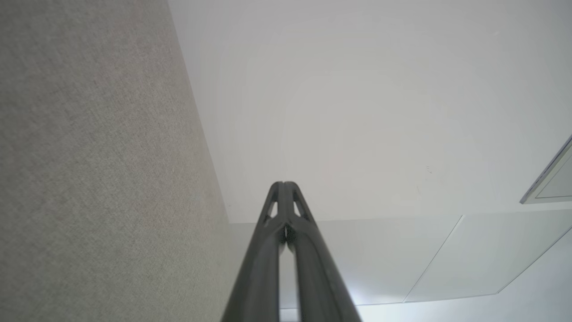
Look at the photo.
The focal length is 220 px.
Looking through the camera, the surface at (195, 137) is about 14.8 inches away.
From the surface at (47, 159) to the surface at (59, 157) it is 0.3 inches.
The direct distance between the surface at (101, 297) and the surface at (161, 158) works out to 5.5 inches.
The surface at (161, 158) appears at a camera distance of 10.0 inches.
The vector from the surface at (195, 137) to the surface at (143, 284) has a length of 8.9 inches.
